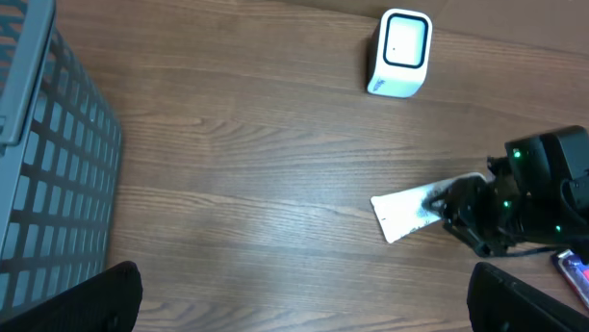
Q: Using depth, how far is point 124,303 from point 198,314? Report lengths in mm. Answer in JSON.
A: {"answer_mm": 415}
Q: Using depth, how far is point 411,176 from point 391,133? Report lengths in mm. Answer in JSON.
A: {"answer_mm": 84}
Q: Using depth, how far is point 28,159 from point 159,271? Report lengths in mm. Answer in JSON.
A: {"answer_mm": 263}
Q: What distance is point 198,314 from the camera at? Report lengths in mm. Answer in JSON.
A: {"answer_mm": 452}
